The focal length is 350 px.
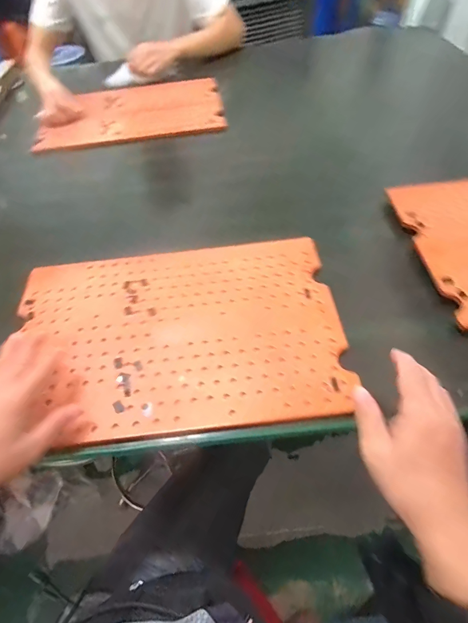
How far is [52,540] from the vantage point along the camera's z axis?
1.000 meters

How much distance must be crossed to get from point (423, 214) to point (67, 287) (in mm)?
548

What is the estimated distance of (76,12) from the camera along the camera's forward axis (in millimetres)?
1029

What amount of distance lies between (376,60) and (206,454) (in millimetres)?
2605

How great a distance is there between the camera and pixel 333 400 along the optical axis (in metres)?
0.389

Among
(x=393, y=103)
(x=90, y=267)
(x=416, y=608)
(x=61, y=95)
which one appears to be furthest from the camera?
(x=393, y=103)

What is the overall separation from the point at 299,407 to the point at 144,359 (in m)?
0.196

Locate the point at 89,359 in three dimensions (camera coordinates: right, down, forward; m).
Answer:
(-0.182, 0.060, 0.442)

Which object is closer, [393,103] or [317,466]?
[317,466]

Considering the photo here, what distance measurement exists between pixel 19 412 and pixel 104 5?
1.220 meters

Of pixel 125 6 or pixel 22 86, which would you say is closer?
pixel 125 6

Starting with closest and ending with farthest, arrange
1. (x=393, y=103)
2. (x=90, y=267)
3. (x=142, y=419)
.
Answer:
(x=142, y=419), (x=90, y=267), (x=393, y=103)

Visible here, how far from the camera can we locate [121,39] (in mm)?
1085

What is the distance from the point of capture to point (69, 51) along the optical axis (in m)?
1.078

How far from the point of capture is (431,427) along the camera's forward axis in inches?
10.94

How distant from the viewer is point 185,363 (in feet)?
1.404

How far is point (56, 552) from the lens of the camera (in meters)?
0.982

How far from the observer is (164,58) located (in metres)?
0.966

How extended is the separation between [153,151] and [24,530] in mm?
1028

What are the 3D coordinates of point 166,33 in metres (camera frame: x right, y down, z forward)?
(-0.209, -0.863, 1.087)

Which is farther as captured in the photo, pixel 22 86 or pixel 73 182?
pixel 22 86

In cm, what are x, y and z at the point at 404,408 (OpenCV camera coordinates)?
(14.3, 8.1, 29.4)
